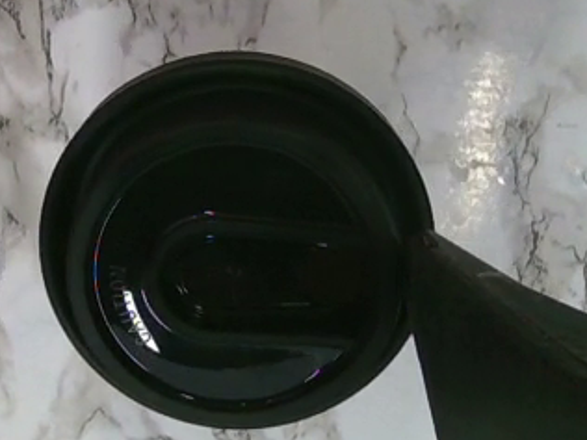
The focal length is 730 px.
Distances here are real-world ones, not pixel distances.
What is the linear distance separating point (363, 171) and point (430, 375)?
42mm

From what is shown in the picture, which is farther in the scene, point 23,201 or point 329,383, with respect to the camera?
point 23,201

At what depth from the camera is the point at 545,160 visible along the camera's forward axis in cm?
25.6

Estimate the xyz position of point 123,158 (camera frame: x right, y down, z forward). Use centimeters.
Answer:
(-3.6, -1.3, 15.1)

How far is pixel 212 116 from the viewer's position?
15.0cm

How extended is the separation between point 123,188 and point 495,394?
3.30 inches

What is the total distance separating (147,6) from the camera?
9.26 inches

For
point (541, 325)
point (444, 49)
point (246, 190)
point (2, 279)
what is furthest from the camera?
point (2, 279)

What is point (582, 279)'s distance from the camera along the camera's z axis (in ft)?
0.89

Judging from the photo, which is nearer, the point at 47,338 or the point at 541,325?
the point at 541,325

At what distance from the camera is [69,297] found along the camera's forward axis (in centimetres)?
15.9

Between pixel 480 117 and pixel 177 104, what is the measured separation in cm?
13.2

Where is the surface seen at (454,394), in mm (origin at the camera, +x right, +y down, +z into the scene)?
(26, 28, 125)

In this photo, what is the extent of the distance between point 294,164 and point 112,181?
3.9 cm

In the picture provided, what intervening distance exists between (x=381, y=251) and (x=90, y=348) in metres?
0.07

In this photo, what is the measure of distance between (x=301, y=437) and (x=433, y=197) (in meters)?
0.11

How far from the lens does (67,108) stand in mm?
246

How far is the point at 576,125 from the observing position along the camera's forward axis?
0.826 feet

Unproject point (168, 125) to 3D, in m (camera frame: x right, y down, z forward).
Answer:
(-0.026, -0.020, 0.150)

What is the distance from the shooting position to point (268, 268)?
15.5 cm

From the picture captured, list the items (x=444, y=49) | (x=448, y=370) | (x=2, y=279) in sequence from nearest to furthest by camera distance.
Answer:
(x=448, y=370) → (x=444, y=49) → (x=2, y=279)

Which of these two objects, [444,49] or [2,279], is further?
[2,279]

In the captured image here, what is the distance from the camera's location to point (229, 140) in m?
0.15
